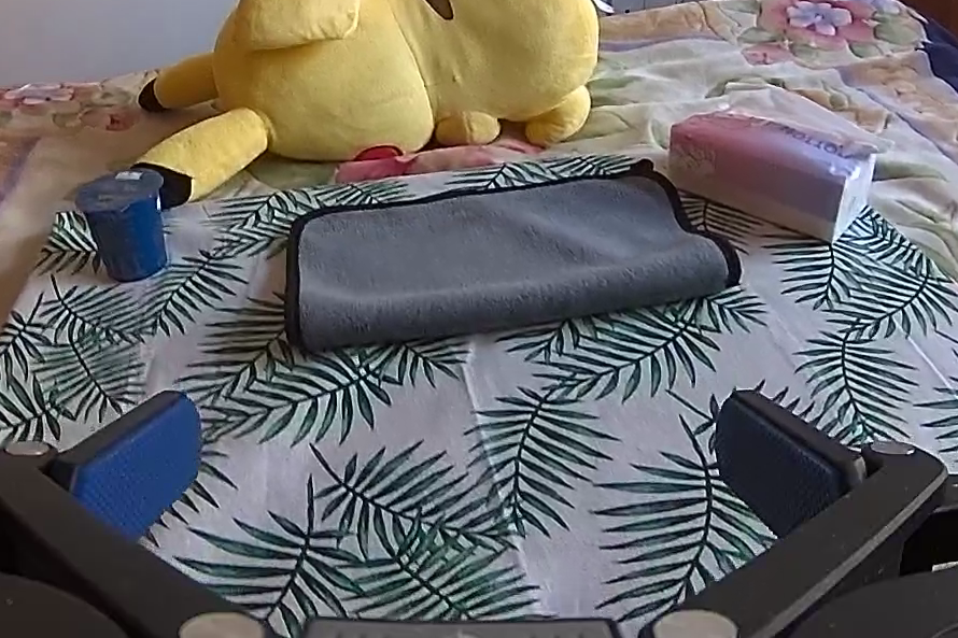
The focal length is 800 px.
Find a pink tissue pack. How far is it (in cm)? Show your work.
Pixel: (775, 173)
Endpoints: (753, 218), (782, 124)
Apparent span = √((782 - 753)² + (218 - 124)²) = 98 px
True span ≈ 7.4 cm
Depth = focal length · true span / apparent span = 800 · 7.4 / 98 = 60.4 cm
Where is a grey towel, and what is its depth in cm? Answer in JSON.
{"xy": [501, 265], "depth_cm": 51.6}
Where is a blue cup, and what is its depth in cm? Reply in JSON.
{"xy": [124, 227], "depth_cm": 51.4}
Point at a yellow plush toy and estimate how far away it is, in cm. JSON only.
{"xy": [414, 50], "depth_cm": 72.6}
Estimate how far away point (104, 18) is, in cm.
160.2
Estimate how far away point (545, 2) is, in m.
0.727
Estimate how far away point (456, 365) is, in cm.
44.7
